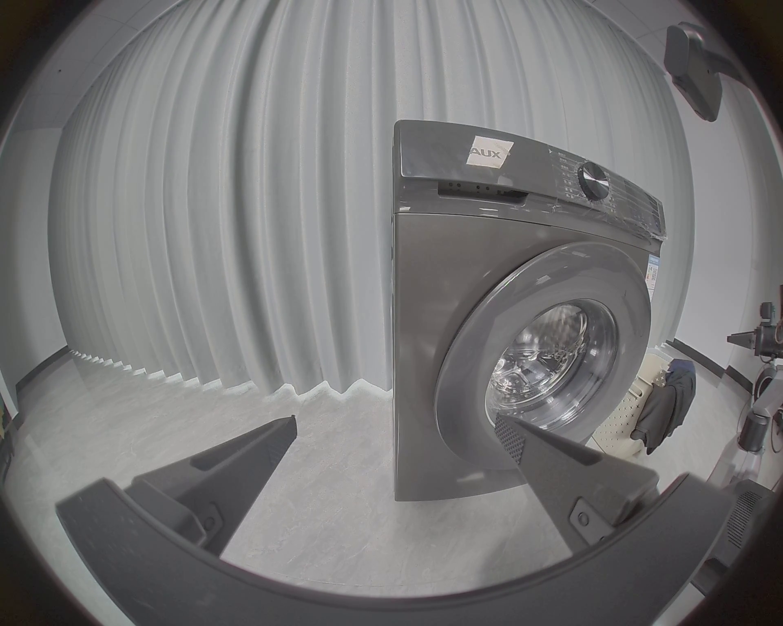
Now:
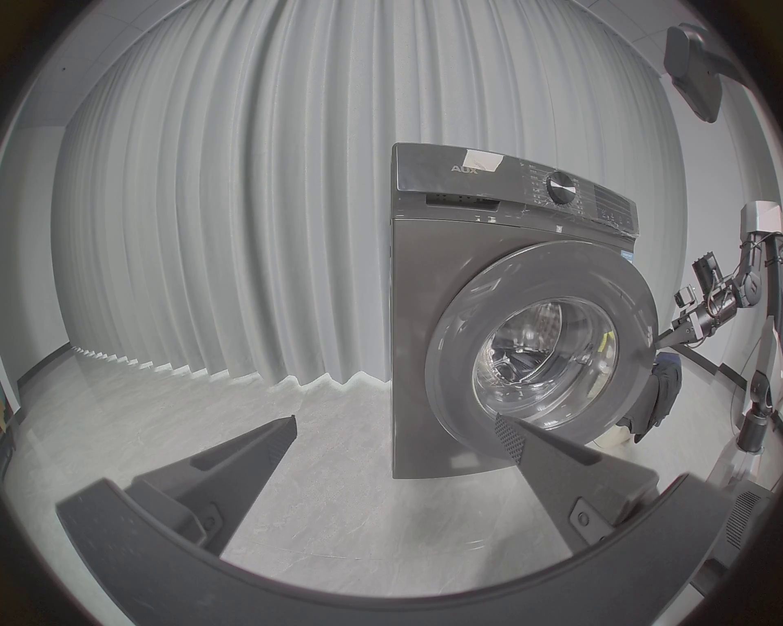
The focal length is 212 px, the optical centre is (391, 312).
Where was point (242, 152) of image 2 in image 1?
[232, 147]
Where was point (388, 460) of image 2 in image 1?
[389, 480]
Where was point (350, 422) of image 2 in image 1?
[350, 436]
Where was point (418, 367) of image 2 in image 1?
[425, 393]
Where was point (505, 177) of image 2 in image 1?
[534, 165]
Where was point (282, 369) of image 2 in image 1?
[278, 378]
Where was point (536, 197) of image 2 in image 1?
[568, 190]
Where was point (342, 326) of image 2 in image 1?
[340, 333]
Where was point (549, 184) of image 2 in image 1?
[582, 175]
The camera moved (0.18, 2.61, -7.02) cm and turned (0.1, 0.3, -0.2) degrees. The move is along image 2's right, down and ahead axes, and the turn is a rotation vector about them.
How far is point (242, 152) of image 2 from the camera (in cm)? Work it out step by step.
Same point in image 1: (232, 147)
Lens distortion: too large to triangulate
Depth by eye ≈ 61.9 cm
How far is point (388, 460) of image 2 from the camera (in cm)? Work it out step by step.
Same point in image 1: (389, 480)
Lens distortion: too large to triangulate
Depth by eye ≈ 63.0 cm
